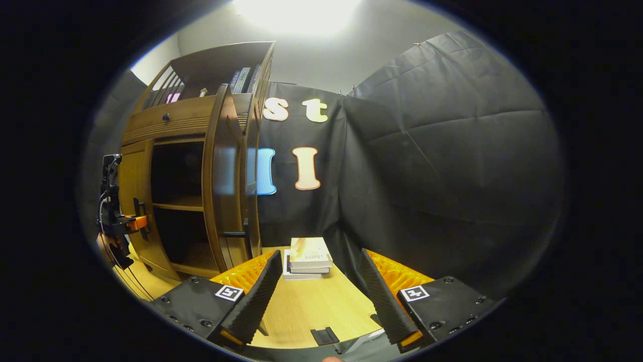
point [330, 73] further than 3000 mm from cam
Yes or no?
No.
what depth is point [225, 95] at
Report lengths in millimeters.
~132 mm.
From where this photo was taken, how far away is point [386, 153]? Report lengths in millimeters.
~771 mm.
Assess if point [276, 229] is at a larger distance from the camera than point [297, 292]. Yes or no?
Yes.
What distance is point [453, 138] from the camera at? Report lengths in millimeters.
~409 mm.
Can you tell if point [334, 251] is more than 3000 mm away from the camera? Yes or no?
No.
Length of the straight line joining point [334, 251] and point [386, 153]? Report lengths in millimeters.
~908 mm.
